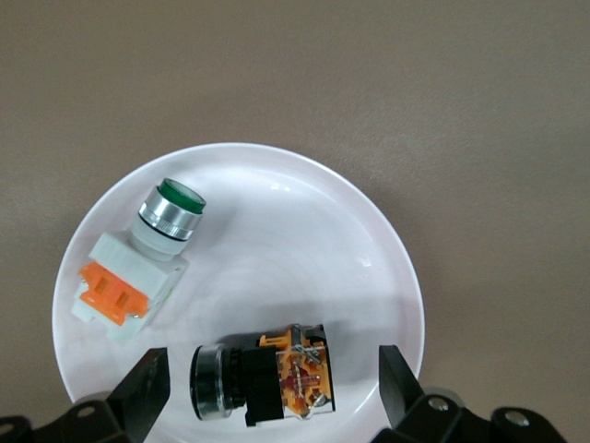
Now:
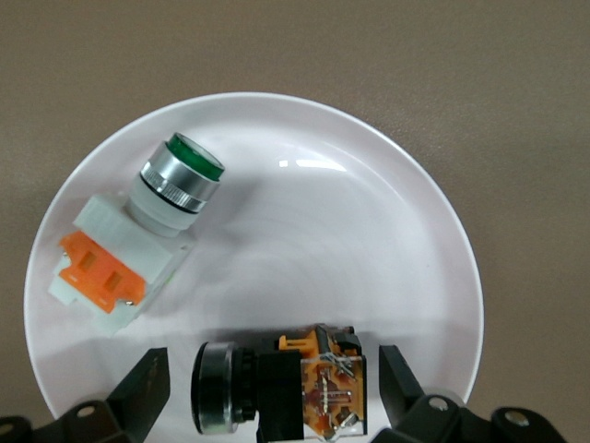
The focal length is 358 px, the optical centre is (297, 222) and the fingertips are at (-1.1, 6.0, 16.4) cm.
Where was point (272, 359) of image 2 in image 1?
[254, 354]
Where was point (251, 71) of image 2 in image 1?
[222, 123]
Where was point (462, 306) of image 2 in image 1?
[406, 300]
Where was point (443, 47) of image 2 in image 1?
[374, 92]
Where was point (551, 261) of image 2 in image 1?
[482, 256]
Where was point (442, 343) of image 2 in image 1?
[394, 331]
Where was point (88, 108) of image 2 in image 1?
[95, 162]
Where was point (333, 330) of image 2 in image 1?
[305, 328]
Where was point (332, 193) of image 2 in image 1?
[296, 216]
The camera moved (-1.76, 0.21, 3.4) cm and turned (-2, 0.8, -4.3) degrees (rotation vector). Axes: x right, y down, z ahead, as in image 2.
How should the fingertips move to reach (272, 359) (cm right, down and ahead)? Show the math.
Same point in image 1: (254, 354)
Lens distortion: small
Corrected for the turn = (254, 354) rotated by (2, -0.8, 4.3) degrees = (240, 337)
Shift in x = 240 − 272 = -32 px
Pixels from centre = 240 − 297 = -57 px
Depth = (focal length × move right − pixels from centre × move ahead) ÷ shift = (358 × (-1.76) − (-57) × 3.4) ÷ (-32) = (-630.08 − (-193.8)) ÷ (-32) = -436.28 ÷ (-32) = 13.6 cm
Right of the camera = (x − centre x) × depth ÷ focal length = (272 − 297) × 13.6 ÷ 358 = -0.9 cm
Down from the camera = (y − centre y) × depth ÷ focal length = (359 − 222) × 13.6 ÷ 358 = 5.2 cm
Offset = (right, down, depth) − fingertips = (-0.9, 5.2, 13.6) − (-1.1, 6.0, 16.4) = (0.2, -0.8, -2.8) cm
Would closing now pinch that exact spot? maybe
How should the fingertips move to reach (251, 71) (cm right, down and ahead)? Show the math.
Same point in image 1: (222, 123)
Lens distortion: small
Corrected for the turn = (222, 123) rotated by (2, -0.8, 4.3) degrees = (224, 103)
Shift in y = 103 − 71 = 32 px
Pixels from centre = 103 − 222 = -119 px
Depth = (focal length × move down − pixels from centre × move ahead) ÷ shift = (358 × 0.21 − (-119) × 3.4) ÷ 32 = (75.18 − (-404.6)) ÷ 32 = 479.78 ÷ 32 = 15.0 cm
Right of the camera = (x − centre x) × depth ÷ focal length = (251 − 297) × 15.0 ÷ 358 = -1.9 cm
Down from the camera = (y − centre y) × depth ÷ focal length = (71 − 222) × 15.0 ÷ 358 = -6.3 cm
Offset = (right, down, depth) − fingertips = (-1.9, -6.3, 15.0) − (-1.1, 6.0, 16.4) = (-0.8, -12.3, -1.4) cm
Would closing now pinch that exact spot? no
